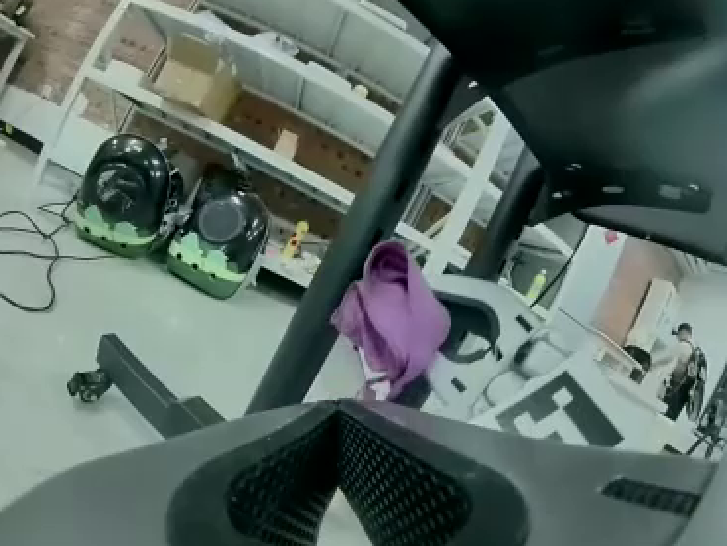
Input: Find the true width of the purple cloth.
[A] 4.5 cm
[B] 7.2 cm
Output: [B] 7.2 cm
